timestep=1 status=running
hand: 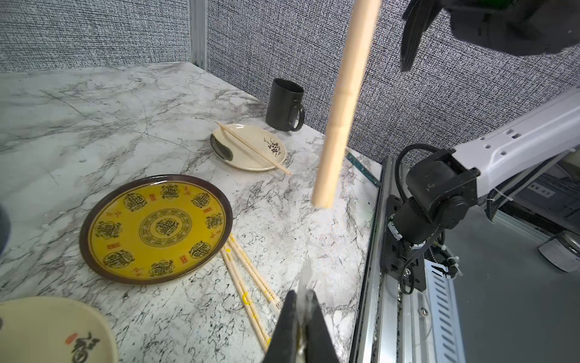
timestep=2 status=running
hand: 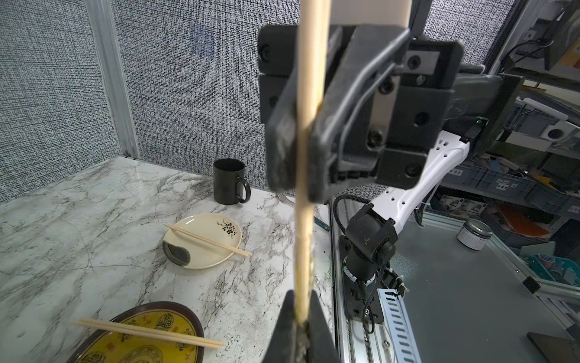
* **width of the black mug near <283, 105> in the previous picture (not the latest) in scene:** 88 millimetres.
